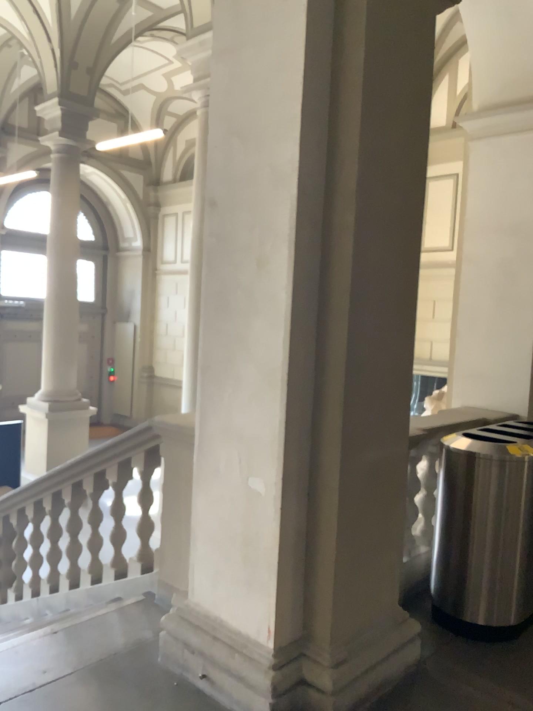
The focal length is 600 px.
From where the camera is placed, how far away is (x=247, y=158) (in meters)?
2.49

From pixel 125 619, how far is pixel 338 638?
4.00ft

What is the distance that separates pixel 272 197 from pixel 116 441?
6.52 ft

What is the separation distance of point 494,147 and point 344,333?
9.20 ft

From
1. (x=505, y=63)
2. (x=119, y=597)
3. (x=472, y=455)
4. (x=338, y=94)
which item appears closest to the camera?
(x=338, y=94)

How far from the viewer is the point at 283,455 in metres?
2.37

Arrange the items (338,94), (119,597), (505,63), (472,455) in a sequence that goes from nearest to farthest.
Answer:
(338,94) < (472,455) < (119,597) < (505,63)

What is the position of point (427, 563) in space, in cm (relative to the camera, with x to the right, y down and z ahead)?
(95, 126, 348)

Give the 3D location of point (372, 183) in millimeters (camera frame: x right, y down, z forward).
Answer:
(436, -673, 2438)

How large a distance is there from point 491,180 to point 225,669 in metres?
3.70

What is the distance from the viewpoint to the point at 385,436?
8.77ft

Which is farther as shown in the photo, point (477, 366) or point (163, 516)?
point (477, 366)

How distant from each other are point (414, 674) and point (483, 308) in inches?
106

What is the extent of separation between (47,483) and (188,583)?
168cm

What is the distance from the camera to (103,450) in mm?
3750

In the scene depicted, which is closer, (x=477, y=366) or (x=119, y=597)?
(x=119, y=597)

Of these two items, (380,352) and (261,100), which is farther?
(380,352)

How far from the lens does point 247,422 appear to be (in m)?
2.50

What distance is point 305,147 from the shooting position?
7.80 feet

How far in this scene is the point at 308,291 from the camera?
8.01ft

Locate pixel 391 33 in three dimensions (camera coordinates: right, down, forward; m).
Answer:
(0.52, -1.30, 2.46)

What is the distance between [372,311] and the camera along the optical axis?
8.21 ft

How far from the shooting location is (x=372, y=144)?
2414mm
